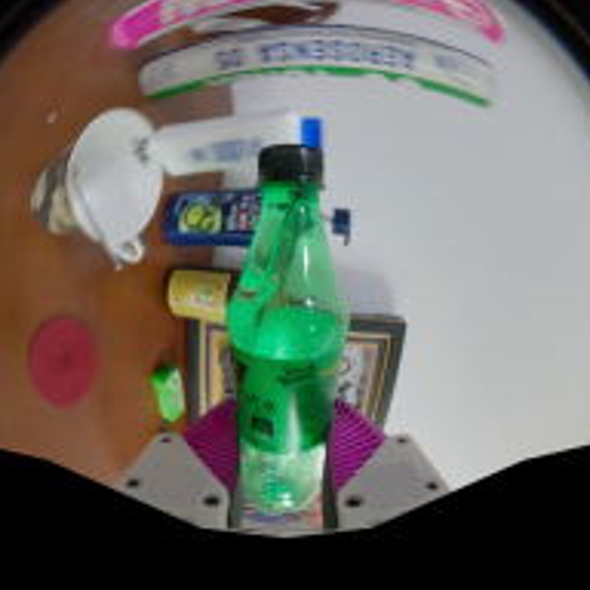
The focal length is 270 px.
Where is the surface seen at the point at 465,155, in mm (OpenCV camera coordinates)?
(350, -283, 406)

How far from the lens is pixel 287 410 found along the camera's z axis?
0.10 m

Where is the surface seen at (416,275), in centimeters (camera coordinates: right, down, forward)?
(22.0, -3.6, 45.2)

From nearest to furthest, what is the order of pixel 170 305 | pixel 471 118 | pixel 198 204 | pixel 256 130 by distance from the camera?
pixel 256 130 < pixel 198 204 < pixel 170 305 < pixel 471 118

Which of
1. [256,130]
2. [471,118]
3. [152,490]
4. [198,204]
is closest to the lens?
[152,490]

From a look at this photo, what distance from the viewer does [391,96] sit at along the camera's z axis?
413 millimetres

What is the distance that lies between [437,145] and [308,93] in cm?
28.0

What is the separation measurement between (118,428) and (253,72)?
0.43 m

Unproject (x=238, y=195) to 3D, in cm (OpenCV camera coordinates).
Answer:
(-6.7, -11.9, 30.1)

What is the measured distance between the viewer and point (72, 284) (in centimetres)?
18.6

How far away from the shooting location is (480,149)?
1.300 feet

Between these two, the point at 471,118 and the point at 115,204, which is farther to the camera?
the point at 471,118

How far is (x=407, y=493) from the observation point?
64 mm

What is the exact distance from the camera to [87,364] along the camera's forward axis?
0.680 feet

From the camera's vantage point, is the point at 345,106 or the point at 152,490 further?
the point at 345,106

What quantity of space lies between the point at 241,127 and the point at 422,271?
0.38 m

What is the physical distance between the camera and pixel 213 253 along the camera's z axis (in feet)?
1.63

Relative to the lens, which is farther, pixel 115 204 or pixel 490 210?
pixel 490 210

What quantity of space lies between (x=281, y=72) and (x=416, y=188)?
0.33 metres

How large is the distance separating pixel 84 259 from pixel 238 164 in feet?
0.67

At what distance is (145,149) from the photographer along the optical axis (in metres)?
0.16

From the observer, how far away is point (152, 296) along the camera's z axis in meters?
0.32

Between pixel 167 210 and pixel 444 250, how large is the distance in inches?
18.21
